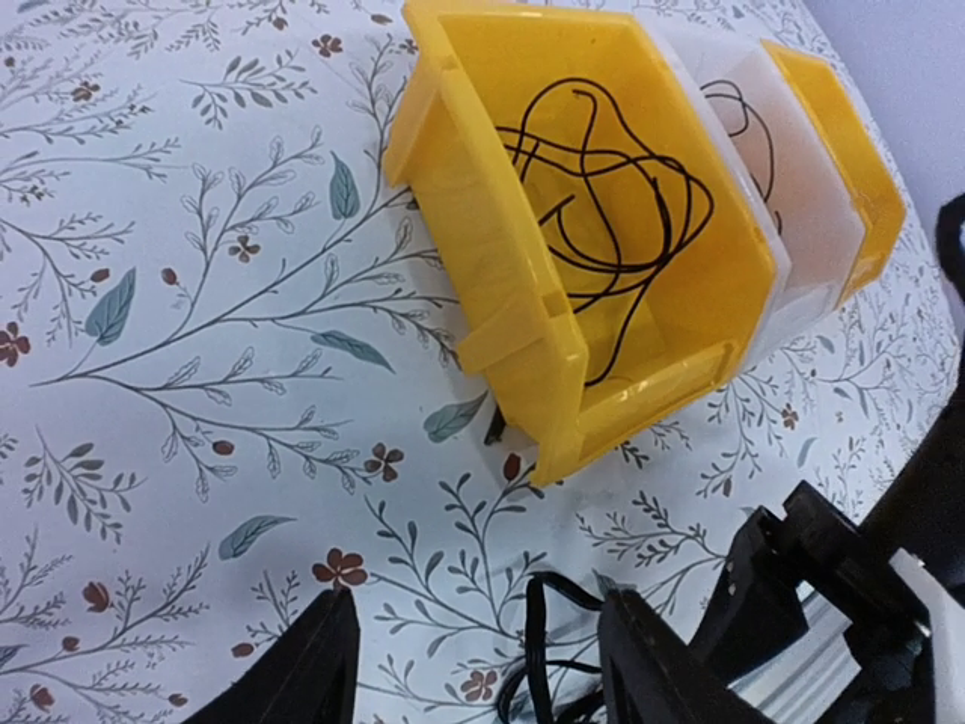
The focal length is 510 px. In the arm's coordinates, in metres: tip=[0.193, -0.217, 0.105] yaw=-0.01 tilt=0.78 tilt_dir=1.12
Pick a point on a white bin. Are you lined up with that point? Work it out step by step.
White bin: pixel (784, 181)
Going straight down, the gripper lands at: (379, 550)
Error right in the image ≈ 0.224 m
Error up in the image ≈ 0.194 m
Image right, in the arm's axes = (cos(yaw), sin(yaw)) = (cos(-0.01), sin(-0.01)) = (1.000, -0.010)
Image up, in the arm's axes = (-sin(yaw), cos(yaw)) = (0.010, 1.000)
Move = error right × image right + error up × image up = 0.224 × (1.000, -0.010) + 0.194 × (0.010, 1.000) = (0.226, 0.192) m
Goal = tip + move = (0.193, -0.217) + (0.226, 0.192) = (0.419, -0.025) m
Distance to move = √(0.226² + 0.192²) = 0.297 m
Lined up (within 0.02 m)? 0.297 ≥ 0.02, so no
